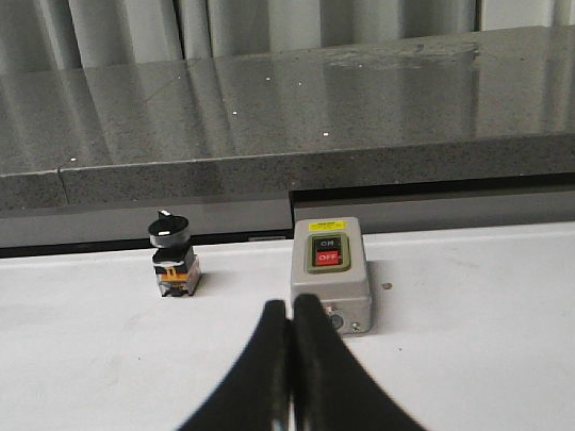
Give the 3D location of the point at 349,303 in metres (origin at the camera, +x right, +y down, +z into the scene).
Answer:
(0.045, 0.064, 0.382)

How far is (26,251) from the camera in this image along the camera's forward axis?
0.570 meters

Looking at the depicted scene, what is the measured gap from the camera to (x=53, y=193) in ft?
1.708

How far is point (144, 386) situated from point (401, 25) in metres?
0.865

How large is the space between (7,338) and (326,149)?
315 mm

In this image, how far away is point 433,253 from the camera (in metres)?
0.484

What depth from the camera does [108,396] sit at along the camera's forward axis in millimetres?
368

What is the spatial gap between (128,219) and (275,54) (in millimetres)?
579

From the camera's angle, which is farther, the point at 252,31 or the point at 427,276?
the point at 252,31

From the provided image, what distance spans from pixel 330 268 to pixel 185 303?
14.2 centimetres

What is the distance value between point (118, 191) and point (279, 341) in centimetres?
45.7

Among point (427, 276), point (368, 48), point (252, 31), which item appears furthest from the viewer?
point (252, 31)

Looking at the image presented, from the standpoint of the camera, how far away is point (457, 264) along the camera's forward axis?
46.6cm

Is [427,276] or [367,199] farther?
[367,199]

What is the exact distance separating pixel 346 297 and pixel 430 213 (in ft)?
0.601

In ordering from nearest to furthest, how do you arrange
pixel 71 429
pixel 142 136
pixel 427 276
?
pixel 71 429
pixel 427 276
pixel 142 136

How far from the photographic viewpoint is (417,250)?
1.617 ft

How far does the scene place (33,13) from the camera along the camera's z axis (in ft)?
3.459

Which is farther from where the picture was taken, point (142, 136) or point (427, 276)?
point (142, 136)

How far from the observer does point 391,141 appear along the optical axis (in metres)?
0.492

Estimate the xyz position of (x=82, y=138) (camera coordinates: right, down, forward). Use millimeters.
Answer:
(-237, -89, 606)

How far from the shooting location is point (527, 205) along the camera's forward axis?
509 mm

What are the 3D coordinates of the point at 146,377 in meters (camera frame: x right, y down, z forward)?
(-0.101, 0.115, 0.382)
